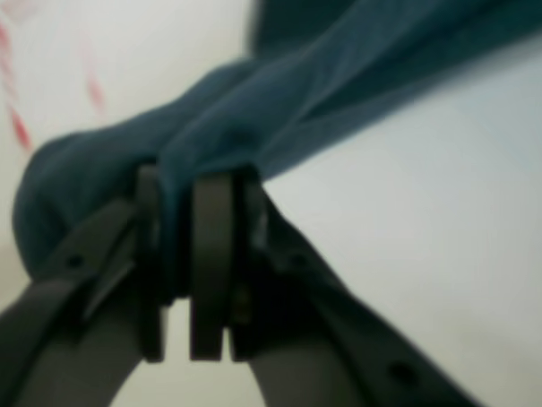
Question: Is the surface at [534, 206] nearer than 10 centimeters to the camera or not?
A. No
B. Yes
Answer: A. No

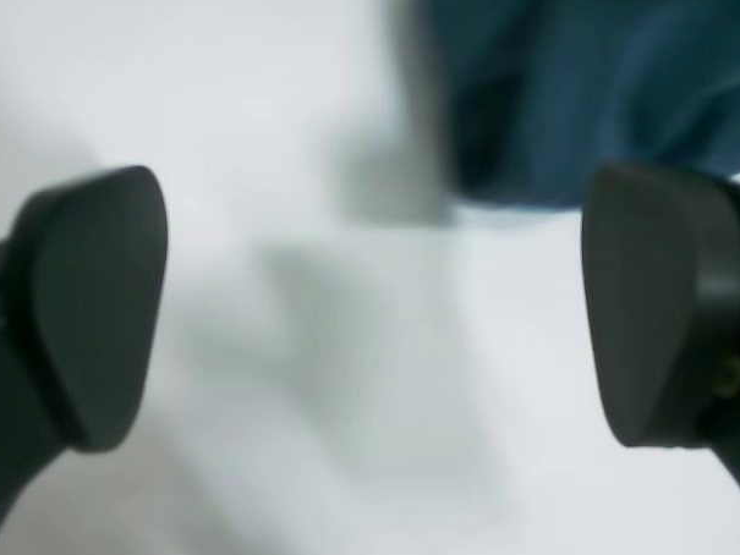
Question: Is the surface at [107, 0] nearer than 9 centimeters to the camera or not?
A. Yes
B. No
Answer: B. No

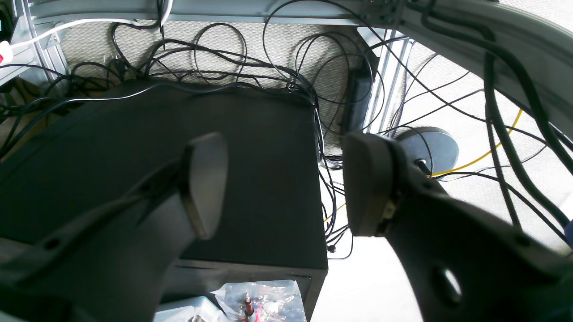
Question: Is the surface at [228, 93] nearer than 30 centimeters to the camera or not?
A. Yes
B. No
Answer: B. No

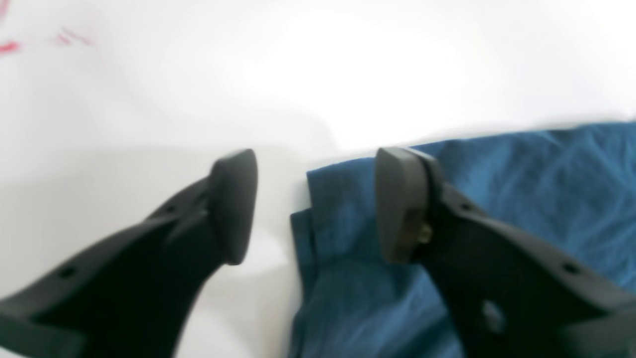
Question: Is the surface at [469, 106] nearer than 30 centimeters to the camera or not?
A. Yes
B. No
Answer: A. Yes

